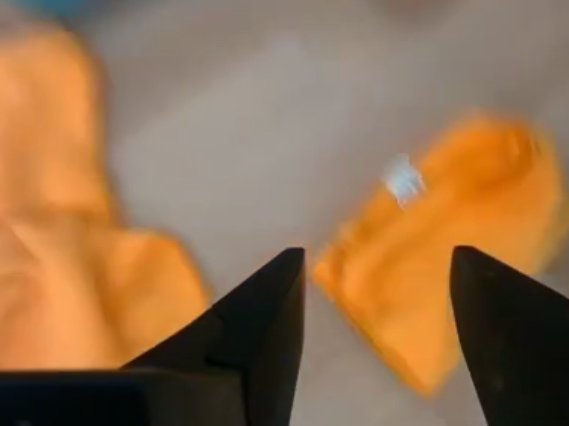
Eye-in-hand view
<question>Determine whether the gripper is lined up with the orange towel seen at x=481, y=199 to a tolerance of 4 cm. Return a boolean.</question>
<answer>false</answer>
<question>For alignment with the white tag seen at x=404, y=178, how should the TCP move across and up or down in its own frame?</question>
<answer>3.5 cm right, 4.0 cm down</answer>
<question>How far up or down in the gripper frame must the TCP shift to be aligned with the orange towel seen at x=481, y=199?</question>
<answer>5.2 cm down</answer>
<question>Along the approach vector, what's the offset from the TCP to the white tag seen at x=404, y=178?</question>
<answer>approximately 18.7 cm</answer>
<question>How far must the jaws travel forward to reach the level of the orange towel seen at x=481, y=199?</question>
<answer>approximately 18.2 cm</answer>
